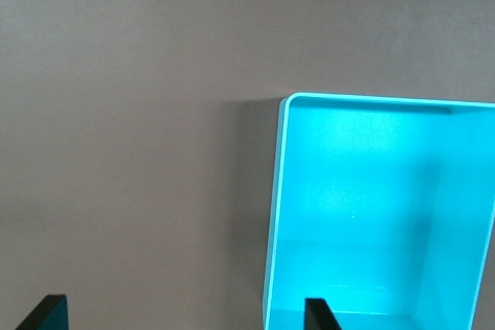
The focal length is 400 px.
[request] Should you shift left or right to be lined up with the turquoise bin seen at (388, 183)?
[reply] right
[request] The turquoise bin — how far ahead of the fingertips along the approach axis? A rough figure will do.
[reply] approx. 34 cm
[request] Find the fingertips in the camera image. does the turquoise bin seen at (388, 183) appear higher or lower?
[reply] higher
